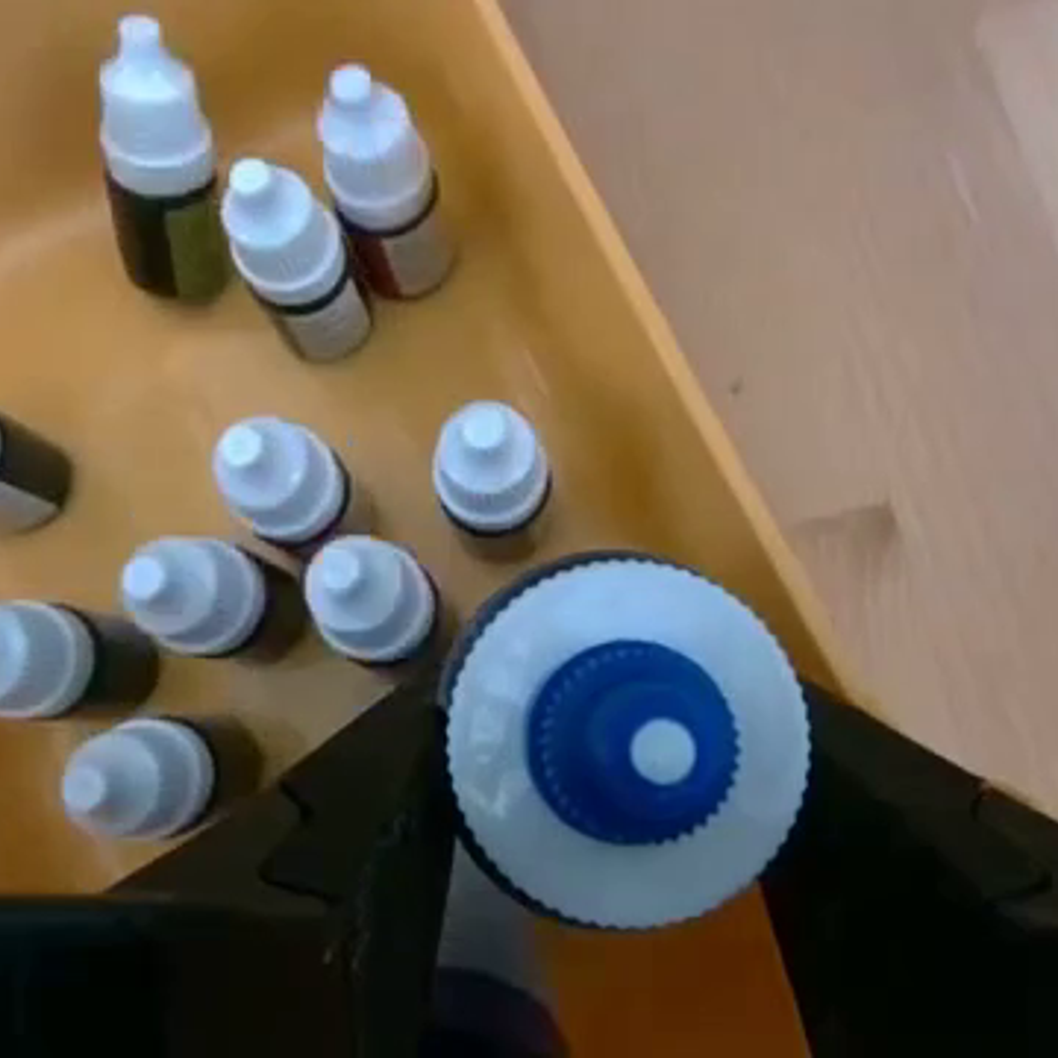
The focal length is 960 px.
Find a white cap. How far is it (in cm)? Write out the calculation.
Pixel: (542, 839)
Endpoints: (611, 554), (645, 926)
Apparent size = √((645 − 611)² + (926 − 554)²) = 374 px
True size ≈ 2.9 cm
Distance from the camera = focal length × true size / apparent size = 960 × 2.9 / 374 = 7.4 cm
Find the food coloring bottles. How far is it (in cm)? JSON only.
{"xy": [277, 477], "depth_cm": 13.4}
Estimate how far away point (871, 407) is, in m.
0.18
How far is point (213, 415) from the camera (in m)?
0.18
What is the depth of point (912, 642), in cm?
17.3
